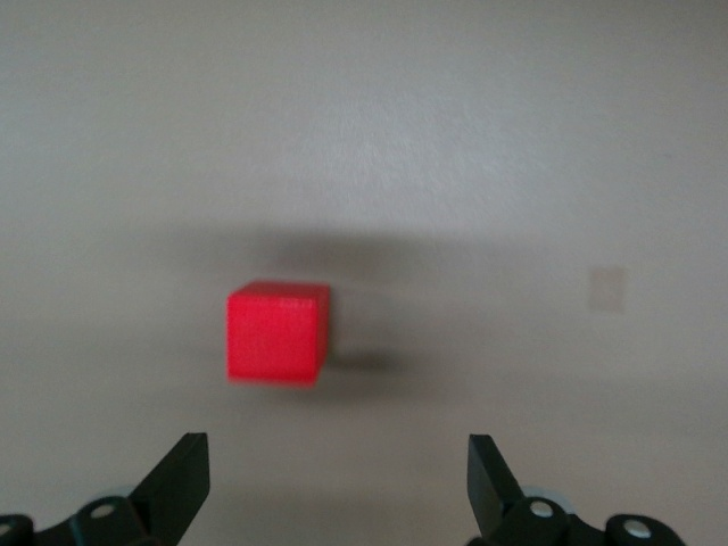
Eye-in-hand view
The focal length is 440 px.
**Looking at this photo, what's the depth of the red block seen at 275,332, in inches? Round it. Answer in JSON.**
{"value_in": 9}

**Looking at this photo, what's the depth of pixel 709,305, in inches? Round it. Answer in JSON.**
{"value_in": 11}

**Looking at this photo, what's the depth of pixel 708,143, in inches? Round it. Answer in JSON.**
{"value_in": 10}

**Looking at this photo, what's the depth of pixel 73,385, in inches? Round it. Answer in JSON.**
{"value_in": 11}

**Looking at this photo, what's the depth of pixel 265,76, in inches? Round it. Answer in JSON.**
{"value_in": 10}

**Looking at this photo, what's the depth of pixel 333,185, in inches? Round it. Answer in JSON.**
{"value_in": 10}

